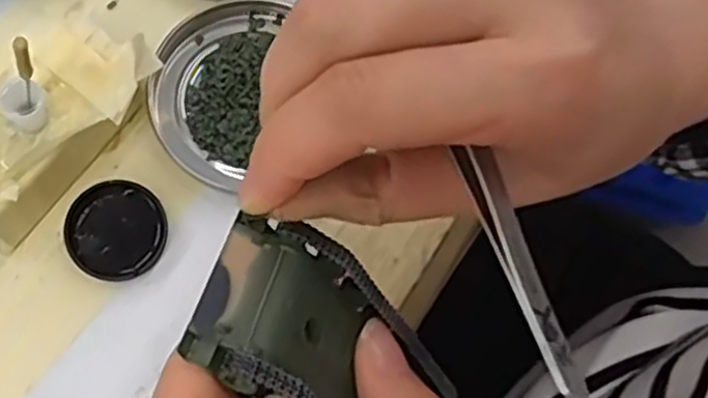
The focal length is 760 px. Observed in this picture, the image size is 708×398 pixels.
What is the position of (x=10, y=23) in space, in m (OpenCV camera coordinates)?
(-0.137, -0.071, 0.285)

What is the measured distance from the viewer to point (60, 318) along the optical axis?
0.257m

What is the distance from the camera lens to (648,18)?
0.207m

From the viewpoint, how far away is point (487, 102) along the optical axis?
0.158 m

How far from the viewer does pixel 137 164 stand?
0.275 metres

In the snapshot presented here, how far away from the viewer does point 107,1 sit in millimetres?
294

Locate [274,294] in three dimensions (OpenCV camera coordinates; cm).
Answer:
(-1.9, 2.3, 17.9)

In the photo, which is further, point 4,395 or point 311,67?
point 4,395

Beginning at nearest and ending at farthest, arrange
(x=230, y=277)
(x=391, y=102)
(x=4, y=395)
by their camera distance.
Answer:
(x=391, y=102)
(x=230, y=277)
(x=4, y=395)

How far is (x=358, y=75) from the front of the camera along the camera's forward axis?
0.516ft

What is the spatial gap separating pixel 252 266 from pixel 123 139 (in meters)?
0.121

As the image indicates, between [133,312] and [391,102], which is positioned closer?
[391,102]

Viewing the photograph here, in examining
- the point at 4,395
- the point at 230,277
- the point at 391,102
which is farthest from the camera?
the point at 4,395

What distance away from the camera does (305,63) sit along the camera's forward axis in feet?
0.535

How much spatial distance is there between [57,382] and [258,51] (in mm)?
142

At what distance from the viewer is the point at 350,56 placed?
0.160 metres

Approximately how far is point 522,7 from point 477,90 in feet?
0.065

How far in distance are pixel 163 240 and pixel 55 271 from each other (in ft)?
0.132

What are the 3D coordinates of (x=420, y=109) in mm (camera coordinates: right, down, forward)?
(13, -18, 157)

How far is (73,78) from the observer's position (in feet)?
0.809

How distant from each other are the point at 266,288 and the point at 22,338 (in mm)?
123

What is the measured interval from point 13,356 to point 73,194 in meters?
0.061
